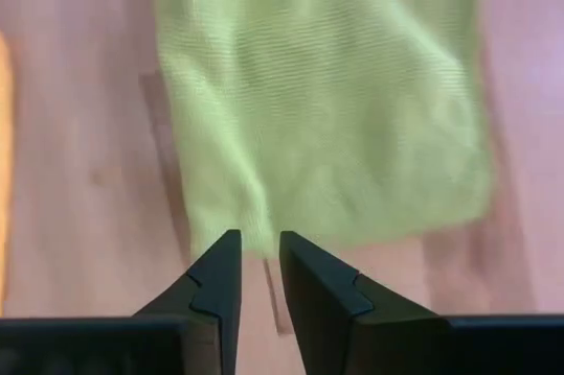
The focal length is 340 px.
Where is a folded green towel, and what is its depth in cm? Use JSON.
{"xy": [321, 115], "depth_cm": 16.1}
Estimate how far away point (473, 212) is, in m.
0.161
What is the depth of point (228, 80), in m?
0.157
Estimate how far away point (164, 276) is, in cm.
18.6
